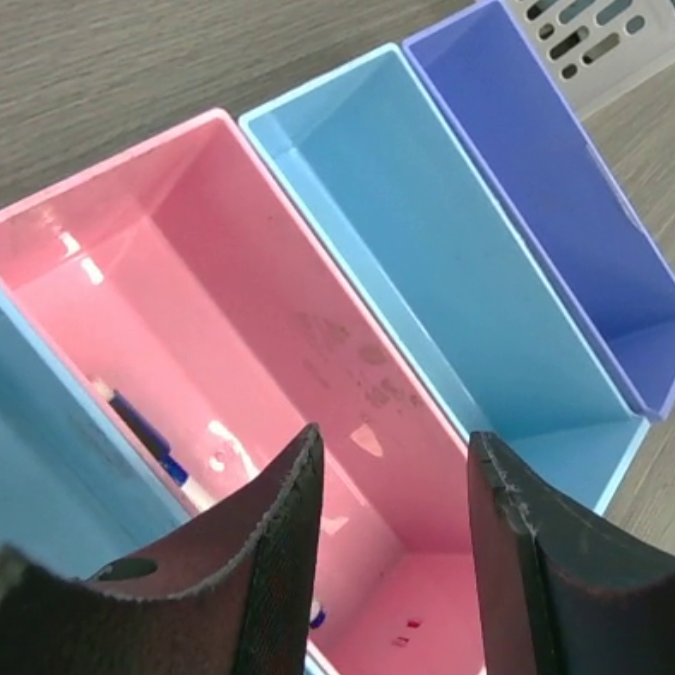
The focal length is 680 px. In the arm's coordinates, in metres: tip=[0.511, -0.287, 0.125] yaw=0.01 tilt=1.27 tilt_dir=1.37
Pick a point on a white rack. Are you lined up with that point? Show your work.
White rack: at (595, 11)
Going straight down, the gripper lands at: (233, 490)
Gap right in the picture ~ 0.146 m
Gap up in the picture ~ 0.246 m
Picture right, in the arm's axes = (cos(yaw), sin(yaw)) = (cos(0.01), sin(0.01)) = (1.000, 0.010)
Picture up, in the arm's axes = (-sin(yaw), cos(yaw)) = (-0.010, 1.000)
Move = gap right * picture right + gap up * picture up = 0.146 * (1.000, 0.010) + 0.246 * (-0.010, 1.000) = (0.144, 0.247) m
Target = tip + move = (0.511, -0.287) + (0.144, 0.247) = (0.655, -0.040) m
Length of the move = sqrt(0.144**2 + 0.247**2) = 0.286 m
Lined up (within 0.02 m)? 0.286 >= 0.02, so no
